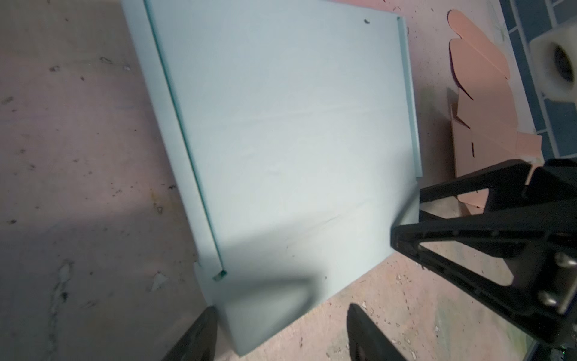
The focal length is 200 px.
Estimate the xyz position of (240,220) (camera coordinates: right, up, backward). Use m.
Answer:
(-0.017, -0.009, -0.085)

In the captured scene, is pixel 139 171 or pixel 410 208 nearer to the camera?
pixel 139 171

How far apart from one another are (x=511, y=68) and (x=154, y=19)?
598 millimetres

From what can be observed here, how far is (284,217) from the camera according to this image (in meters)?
0.096

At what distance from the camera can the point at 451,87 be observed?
27.4 cm

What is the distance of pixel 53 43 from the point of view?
9.9 cm

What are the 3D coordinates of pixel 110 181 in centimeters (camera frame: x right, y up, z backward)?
(-8.6, 0.8, -10.2)

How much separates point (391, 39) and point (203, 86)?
13.3 cm

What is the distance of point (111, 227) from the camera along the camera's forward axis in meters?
0.100

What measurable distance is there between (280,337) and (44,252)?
0.414ft

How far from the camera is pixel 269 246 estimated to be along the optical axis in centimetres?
9.2

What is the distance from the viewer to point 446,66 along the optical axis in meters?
0.275

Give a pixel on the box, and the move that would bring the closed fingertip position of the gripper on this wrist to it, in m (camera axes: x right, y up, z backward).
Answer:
(297, 140), offset (0.009, 0.077, -0.006)

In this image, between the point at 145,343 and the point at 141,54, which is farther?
the point at 145,343

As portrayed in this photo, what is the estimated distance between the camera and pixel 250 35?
87 millimetres

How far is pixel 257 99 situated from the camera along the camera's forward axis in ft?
0.293

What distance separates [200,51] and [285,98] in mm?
39
